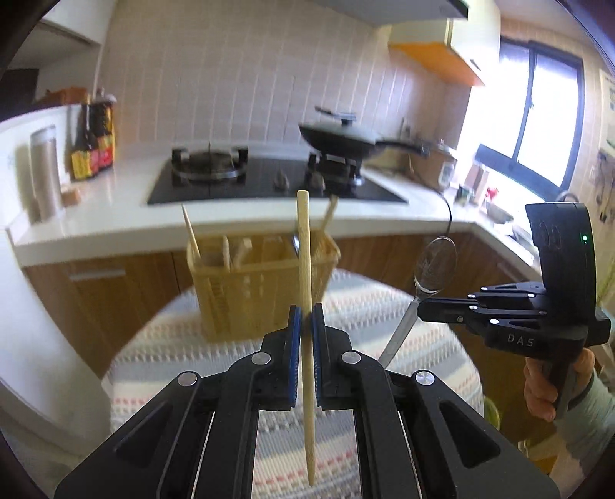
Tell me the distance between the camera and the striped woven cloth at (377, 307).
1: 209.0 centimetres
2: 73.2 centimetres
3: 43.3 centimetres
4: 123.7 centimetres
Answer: 3
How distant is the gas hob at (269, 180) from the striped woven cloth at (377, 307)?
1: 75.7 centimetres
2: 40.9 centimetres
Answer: 2
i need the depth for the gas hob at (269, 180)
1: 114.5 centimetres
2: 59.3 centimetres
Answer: 2
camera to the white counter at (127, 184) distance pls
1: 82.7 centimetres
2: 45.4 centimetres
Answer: 2
